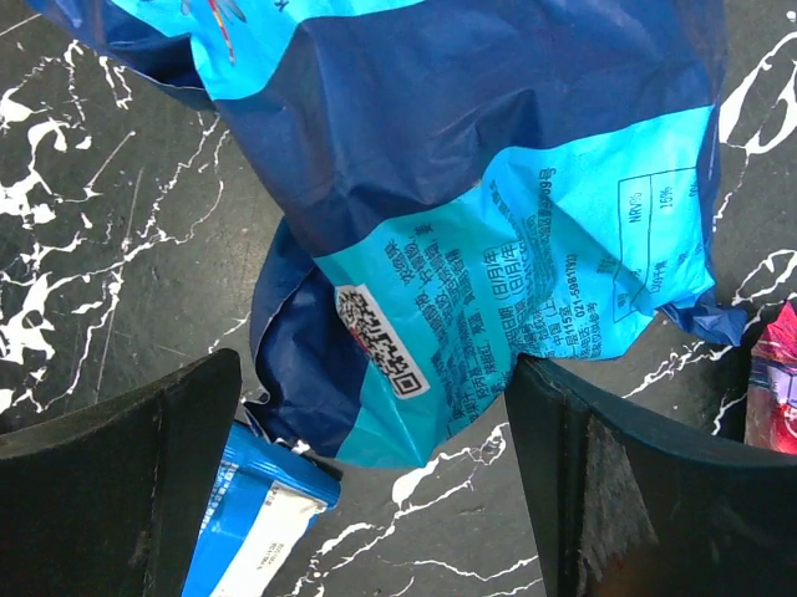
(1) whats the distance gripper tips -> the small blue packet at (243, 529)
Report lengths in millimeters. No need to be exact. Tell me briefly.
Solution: Around 88 millimeters to the small blue packet at (243, 529).
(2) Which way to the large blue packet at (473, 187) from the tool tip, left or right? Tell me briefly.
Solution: Right, no doubt.
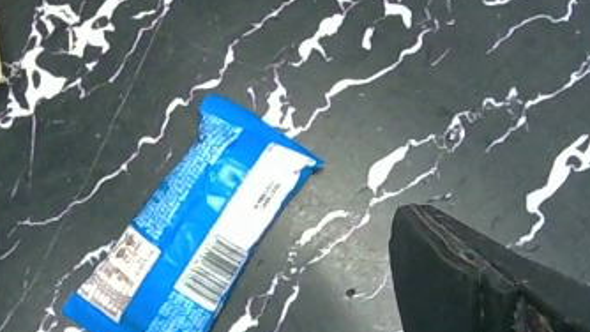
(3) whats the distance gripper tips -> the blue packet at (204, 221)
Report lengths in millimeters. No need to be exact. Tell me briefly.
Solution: Around 159 millimeters to the blue packet at (204, 221).
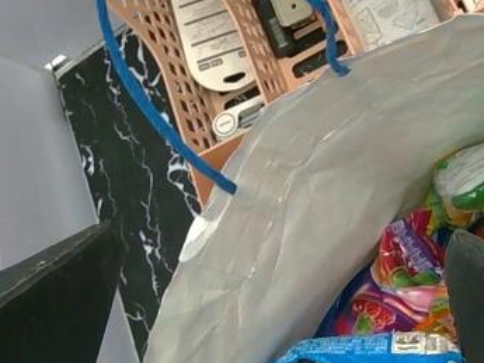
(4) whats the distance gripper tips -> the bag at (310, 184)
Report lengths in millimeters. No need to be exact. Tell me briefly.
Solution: Around 150 millimeters to the bag at (310, 184).
